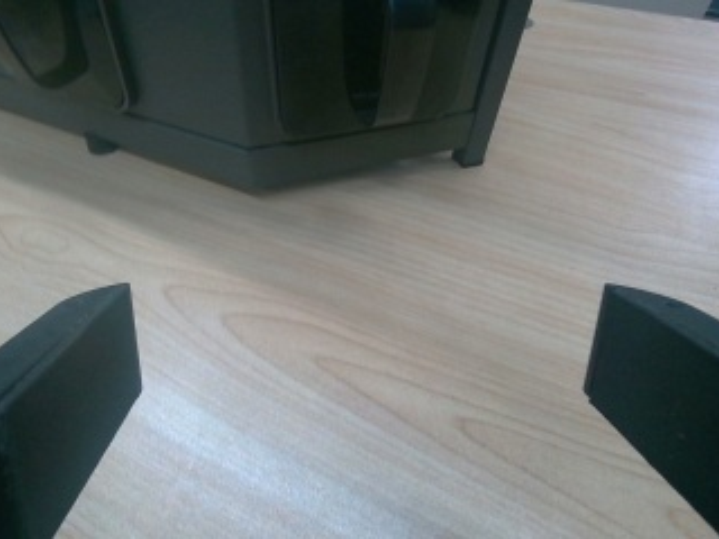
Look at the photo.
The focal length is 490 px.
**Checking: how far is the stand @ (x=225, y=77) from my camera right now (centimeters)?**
18.1 centimeters

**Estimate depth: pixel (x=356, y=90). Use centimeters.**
19.4 centimeters

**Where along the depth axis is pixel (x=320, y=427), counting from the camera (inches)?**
5.8 inches

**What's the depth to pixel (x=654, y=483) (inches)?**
5.7 inches

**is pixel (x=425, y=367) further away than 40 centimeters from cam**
no

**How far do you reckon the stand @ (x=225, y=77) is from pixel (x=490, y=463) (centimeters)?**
16.1 centimeters

